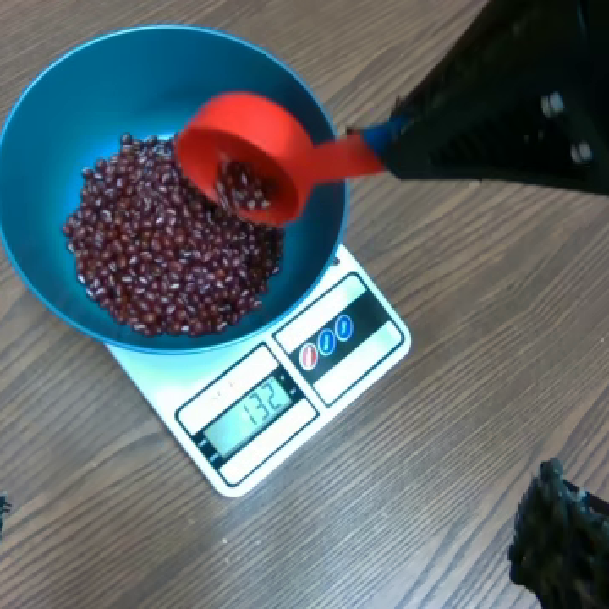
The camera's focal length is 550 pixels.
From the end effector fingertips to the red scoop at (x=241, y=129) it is 167 mm.
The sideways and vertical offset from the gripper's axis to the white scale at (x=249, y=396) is 11 mm left and 117 mm down.
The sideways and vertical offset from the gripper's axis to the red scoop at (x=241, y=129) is 11 mm left and 38 mm up.
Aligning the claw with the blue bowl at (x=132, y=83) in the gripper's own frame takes 74 mm left and 50 mm up.
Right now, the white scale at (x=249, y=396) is 229 mm from the gripper tips.
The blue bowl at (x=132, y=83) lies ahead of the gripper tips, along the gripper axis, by 251 mm.
